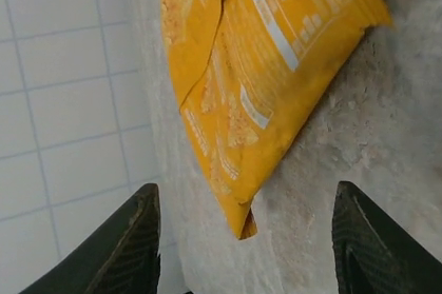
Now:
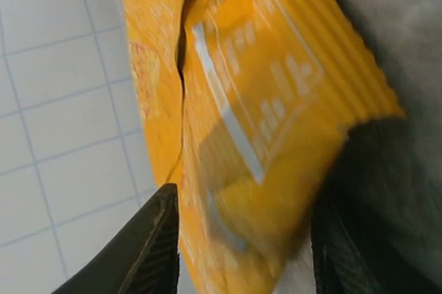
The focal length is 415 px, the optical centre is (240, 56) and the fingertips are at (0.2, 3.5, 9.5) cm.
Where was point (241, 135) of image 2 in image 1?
[283, 40]
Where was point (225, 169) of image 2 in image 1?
[264, 65]
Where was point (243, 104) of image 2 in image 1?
[287, 20]
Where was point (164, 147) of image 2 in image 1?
[188, 66]
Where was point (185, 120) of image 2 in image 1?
[218, 41]
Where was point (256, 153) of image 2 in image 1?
[294, 50]
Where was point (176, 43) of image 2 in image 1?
out of view
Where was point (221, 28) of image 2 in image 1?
out of view
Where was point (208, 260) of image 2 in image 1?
[229, 142]
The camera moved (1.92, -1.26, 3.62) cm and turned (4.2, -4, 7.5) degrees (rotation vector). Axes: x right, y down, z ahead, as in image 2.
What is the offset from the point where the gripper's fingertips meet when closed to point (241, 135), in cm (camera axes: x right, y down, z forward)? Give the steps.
Same point in image 1: (283, 40)
Lens distortion: small
Corrected for the turn = (283, 40) rotated by (-4.2, 4, -7.5) degrees = (312, 63)
Disparity in y = 63 - 135 = -72 px
Pixels from centre = 63 - 56 = 7 px
Depth = (focal length * move down - pixels from centre * move ahead) / disparity = (415 * (-1.26) - 7 * 3.62) / (-72) = (-522.9 - 25.34) / (-72) = -548.24 / (-72) = 7.6 cm
Right of the camera = (x - centre x) * depth / focal length = (241 - 240) * 7.6 / 415 = 0.0 cm
Down from the camera = (y - centre y) * depth / focal length = (135 - 56) * 7.6 / 415 = 1.4 cm
From the fingertips = (right, down, depth) - fingertips = (0.0, 1.4, 7.6) - (0.2, 3.5, 9.5) = (-0.2, -2.1, -1.9) cm
Between the fingers? no
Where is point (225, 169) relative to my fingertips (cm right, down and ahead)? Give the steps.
Same point in image 1: (264, 65)
Lens distortion: small
Corrected for the turn = (264, 65) rotated by (-4.2, 4, -7.5) degrees = (296, 90)
Disparity in y = 90 - 169 = -79 px
Pixels from centre = 90 - 56 = 34 px
Depth = (focal length * move down - pixels from centre * move ahead) / disparity = (415 * (-1.26) - 34 * 3.62) / (-79) = (-522.9 - 123.08) / (-79) = -645.98 / (-79) = 8.2 cm
Right of the camera = (x - centre x) * depth / focal length = (225 - 240) * 8.2 / 415 = -0.3 cm
Down from the camera = (y - centre y) * depth / focal length = (169 - 56) * 8.2 / 415 = 2.2 cm
From the fingertips = (right, down, depth) - fingertips = (-0.3, 2.2, 8.2) - (0.2, 3.5, 9.5) = (-0.5, -1.3, -1.3) cm
Between the fingers? maybe
